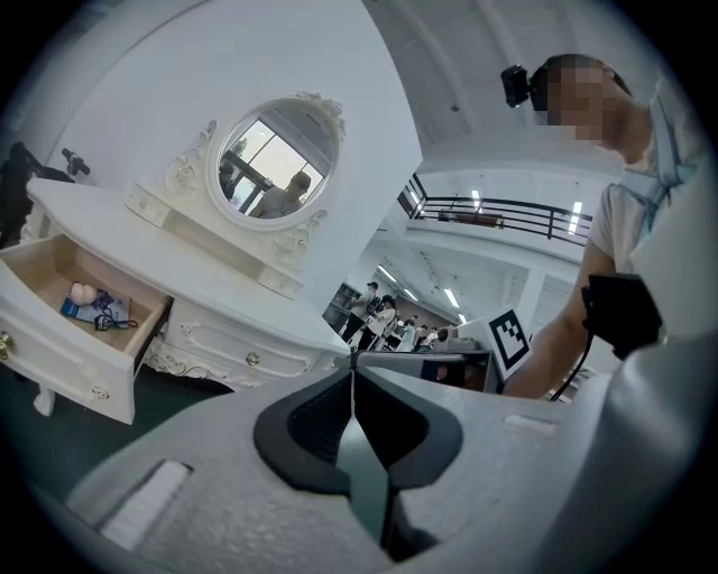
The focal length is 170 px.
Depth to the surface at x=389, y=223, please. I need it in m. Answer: About 2.909 m.
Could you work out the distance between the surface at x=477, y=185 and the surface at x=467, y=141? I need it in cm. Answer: About 119.7 cm.
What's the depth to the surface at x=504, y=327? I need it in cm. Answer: About 13.7 cm.
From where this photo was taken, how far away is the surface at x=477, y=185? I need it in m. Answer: About 3.603 m.
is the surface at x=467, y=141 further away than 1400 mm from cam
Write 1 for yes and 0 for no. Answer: 1
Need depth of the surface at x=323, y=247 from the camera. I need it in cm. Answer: About 82.0 cm.
